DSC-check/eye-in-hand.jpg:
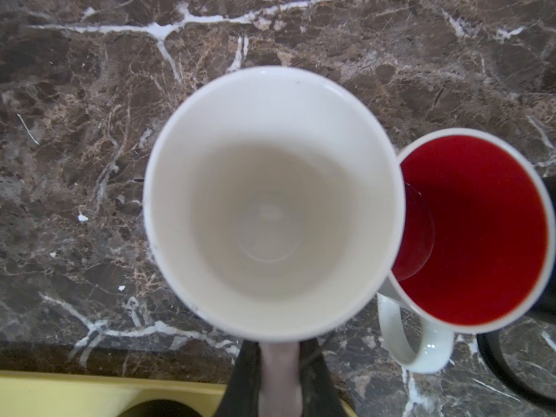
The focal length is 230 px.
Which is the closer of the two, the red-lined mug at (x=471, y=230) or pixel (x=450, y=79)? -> red-lined mug at (x=471, y=230)
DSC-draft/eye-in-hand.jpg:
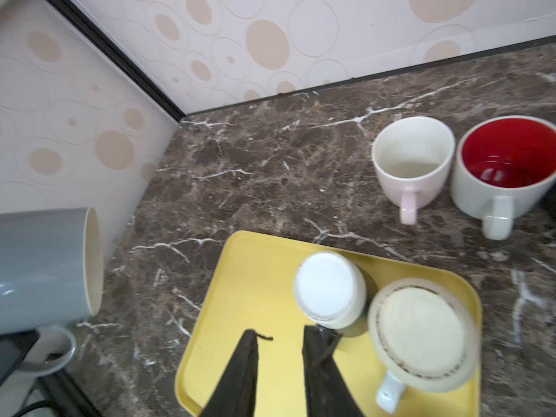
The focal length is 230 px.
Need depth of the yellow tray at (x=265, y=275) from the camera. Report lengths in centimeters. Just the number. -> 39.6
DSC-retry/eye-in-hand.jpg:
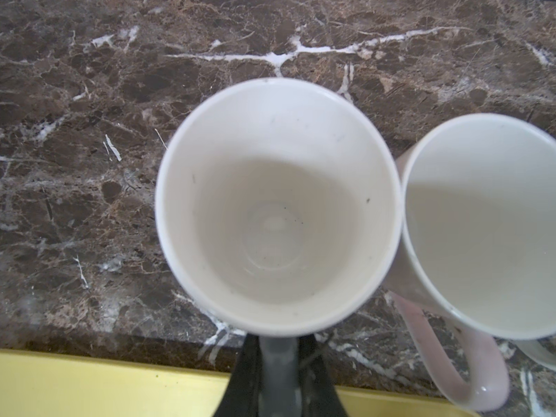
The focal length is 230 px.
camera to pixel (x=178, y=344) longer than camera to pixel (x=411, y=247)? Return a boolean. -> true
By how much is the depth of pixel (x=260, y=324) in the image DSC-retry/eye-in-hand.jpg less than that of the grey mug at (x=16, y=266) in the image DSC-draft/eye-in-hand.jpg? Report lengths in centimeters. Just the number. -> 8.4
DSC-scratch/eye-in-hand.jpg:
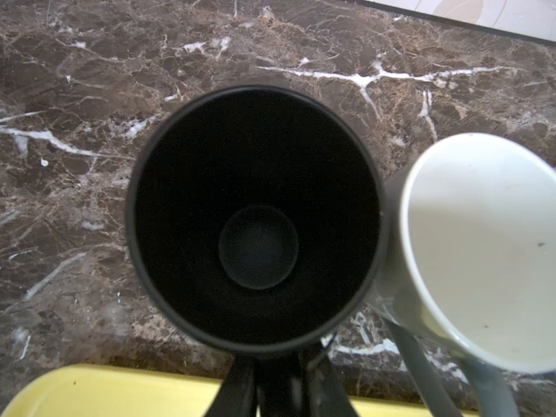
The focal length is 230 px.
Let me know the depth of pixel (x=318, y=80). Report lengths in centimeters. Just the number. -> 22.0
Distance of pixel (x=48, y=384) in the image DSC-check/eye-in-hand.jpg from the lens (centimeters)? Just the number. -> 16.0
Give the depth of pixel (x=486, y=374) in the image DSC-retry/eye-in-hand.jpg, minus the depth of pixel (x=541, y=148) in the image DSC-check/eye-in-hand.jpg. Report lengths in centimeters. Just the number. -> -10.3
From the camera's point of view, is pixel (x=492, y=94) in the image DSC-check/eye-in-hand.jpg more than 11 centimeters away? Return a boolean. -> true
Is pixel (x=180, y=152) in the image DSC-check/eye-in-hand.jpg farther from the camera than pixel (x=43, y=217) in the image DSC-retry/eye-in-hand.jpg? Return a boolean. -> false
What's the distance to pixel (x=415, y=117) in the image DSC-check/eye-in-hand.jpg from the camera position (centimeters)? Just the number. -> 19.3
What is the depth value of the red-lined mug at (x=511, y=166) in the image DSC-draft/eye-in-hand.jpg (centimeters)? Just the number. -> 28.2
